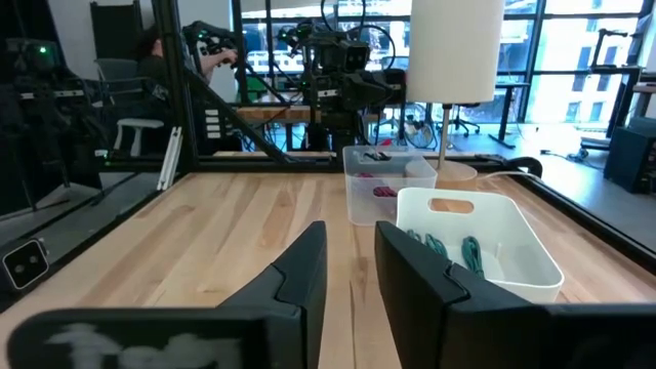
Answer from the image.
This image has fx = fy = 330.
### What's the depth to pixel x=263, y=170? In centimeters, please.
77.2 cm

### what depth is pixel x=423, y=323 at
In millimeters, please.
69 mm

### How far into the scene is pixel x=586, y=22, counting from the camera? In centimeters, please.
395.2 cm

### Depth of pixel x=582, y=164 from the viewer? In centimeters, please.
362.1 cm

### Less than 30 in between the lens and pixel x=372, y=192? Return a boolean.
True

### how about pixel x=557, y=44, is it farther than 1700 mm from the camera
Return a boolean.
True

